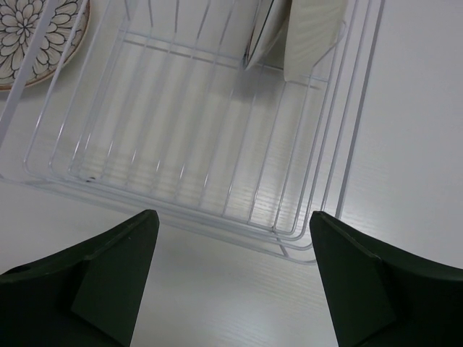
<question>hmm, the petal-patterned plate seen at column 19, row 14... left of my hand or right?</question>
<answer>Left.</answer>
<question>How far in front of the tool tip does the petal-patterned plate seen at column 19, row 14 sit along the gripper's pointing direction, ignoring sideways offset?</question>
<answer>34.1 centimeters.</answer>
<question>Is the separation between the dish rack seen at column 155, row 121 and the tool tip below 30 centimeters? True or false?</question>
<answer>True.</answer>
